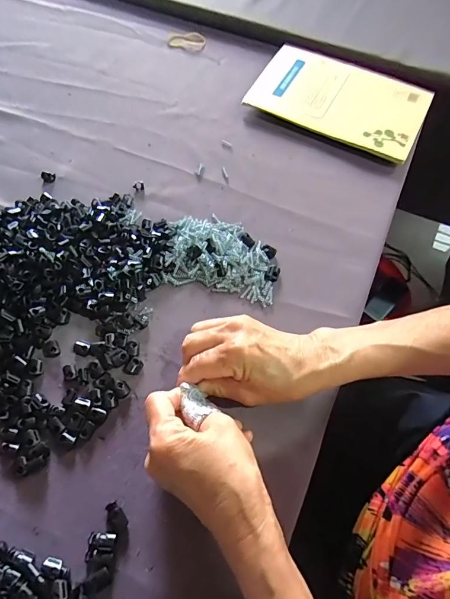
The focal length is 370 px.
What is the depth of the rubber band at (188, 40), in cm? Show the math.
Edge pixels: (169, 36), (205, 44)
Real span ≈ 5.5 cm
Apparent span = √((205 − 169)² + (44 − 36)²) = 37 px
Distance = focal length × real span ÷ apparent span = 370 × 5.5 ÷ 37 = 55.0 cm
